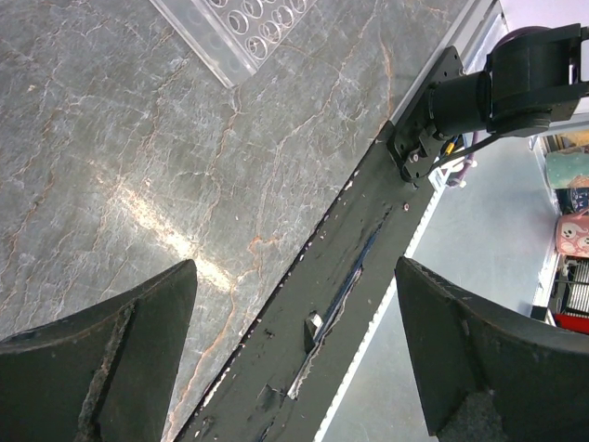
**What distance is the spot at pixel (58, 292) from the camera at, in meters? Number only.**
0.194

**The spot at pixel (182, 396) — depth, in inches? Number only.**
9.3

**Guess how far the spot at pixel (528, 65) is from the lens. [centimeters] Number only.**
31.4

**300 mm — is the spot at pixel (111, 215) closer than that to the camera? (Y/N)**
Y

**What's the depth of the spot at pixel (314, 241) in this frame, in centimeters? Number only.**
31.3

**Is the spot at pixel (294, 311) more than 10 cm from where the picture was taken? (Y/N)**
Y

